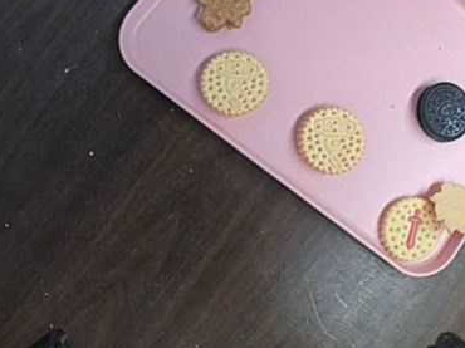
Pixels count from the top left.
the round golden cookie at pixel (234, 81) distance from lens: 29.5 cm
the round golden cookie at pixel (234, 81) aperture needed: 4.8 cm
estimated depth of the pink tray at pixel (371, 27): 31.3 cm
